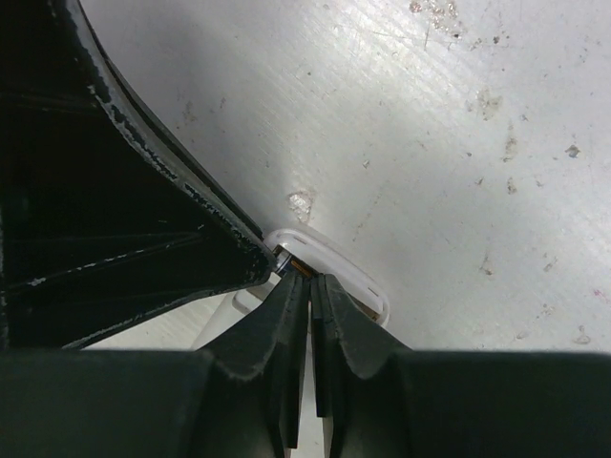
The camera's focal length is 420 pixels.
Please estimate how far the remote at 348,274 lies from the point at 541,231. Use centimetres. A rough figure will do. 7 cm.
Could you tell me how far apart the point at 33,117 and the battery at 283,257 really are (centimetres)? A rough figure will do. 9 cm.
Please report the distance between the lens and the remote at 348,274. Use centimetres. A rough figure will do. 16 cm.
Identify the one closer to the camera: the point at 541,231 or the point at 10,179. The point at 10,179.
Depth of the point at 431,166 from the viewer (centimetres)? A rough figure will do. 14 cm.
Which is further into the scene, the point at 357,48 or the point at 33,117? The point at 357,48.
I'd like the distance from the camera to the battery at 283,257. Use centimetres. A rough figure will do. 15 cm.
